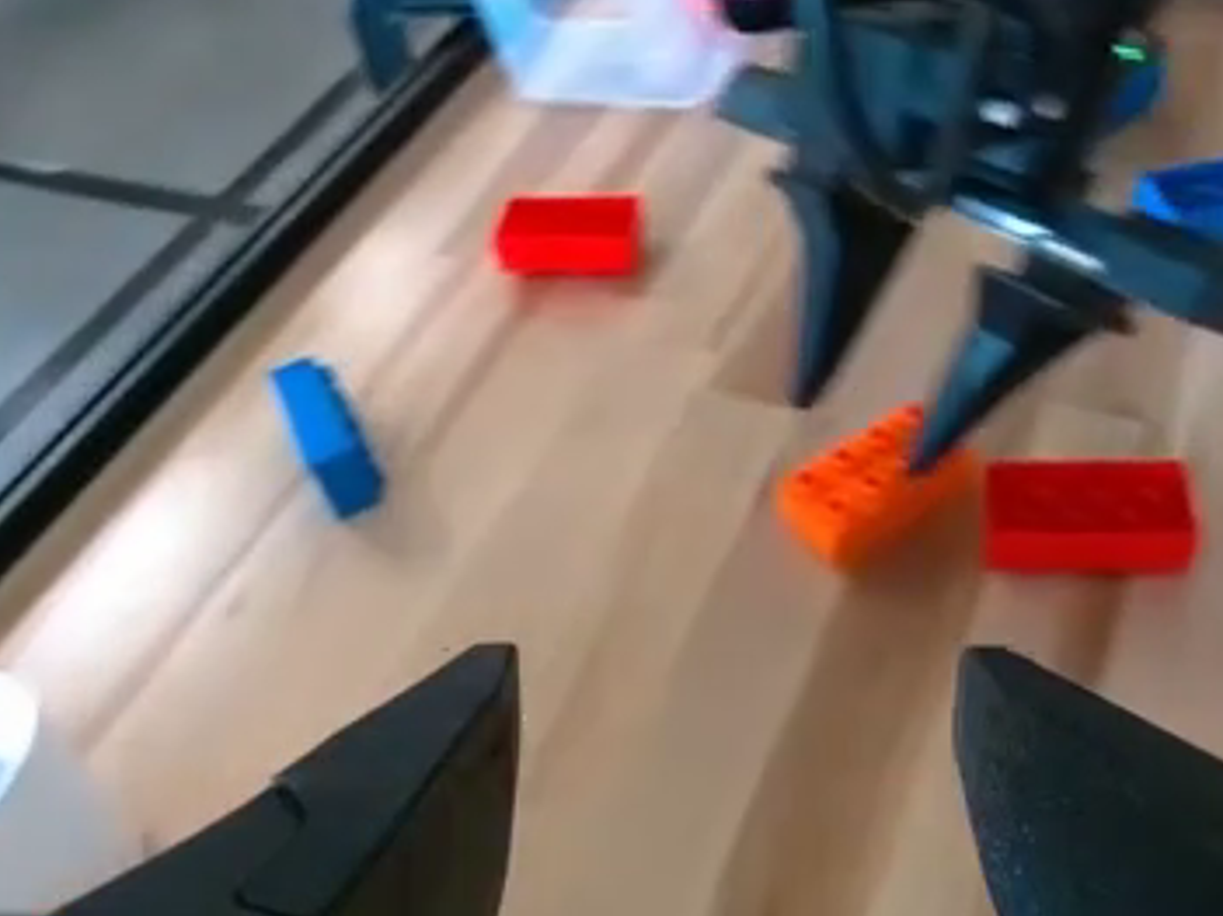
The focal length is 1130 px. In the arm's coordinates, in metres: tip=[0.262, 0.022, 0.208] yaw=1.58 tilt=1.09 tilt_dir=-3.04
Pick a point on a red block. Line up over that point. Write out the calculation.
Red block: pixel (1088, 517)
Where the gripper would land: below the image
Error right in the image ≈ 0.099 m
Error up in the image ≈ 0.182 m
Image right, in the arm's axes = (cos(yaw), sin(yaw)) = (cos(1.58), sin(1.58)) = (-0.009, 1.000)
Image up, in the arm's axes = (-sin(yaw), cos(yaw)) = (-1.000, -0.009)
Move = error right * image right + error up * image up = 0.099 * (-0.009, 1.000) + 0.182 * (-1.000, -0.009) = (-0.183, 0.097) m
Goal = tip + move = (0.262, 0.022) + (-0.183, 0.097) = (0.079, 0.119) m
Length of the move = sqrt((-0.183)^2 + 0.097^2) = 0.207 m
Already lined up (within 0.02 m)? 0.207 >= 0.02, so no
